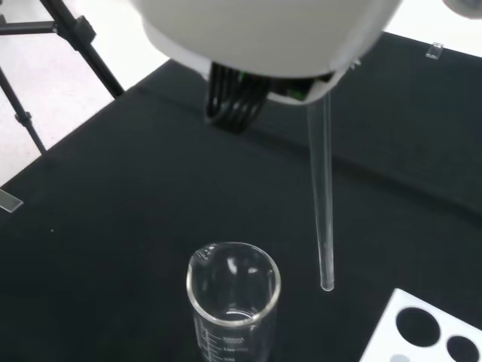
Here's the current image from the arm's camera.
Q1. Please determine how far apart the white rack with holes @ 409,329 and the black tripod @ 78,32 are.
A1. The distance from the white rack with holes @ 409,329 to the black tripod @ 78,32 is 0.560 meters.

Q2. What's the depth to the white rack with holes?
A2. The camera sees the white rack with holes at a depth of 0.324 meters.

